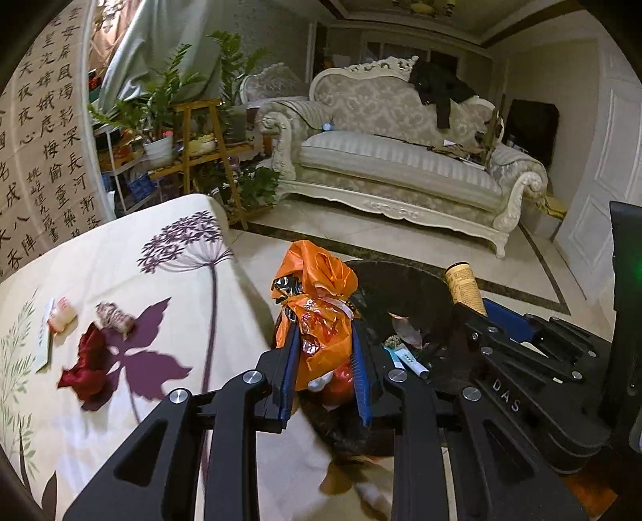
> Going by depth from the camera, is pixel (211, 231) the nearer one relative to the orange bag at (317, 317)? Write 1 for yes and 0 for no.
0
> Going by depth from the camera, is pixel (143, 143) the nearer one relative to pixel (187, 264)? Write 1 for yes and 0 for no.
0
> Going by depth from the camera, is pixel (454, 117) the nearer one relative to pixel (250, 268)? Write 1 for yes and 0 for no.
0
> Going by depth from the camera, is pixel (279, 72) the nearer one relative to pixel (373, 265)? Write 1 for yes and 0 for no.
0
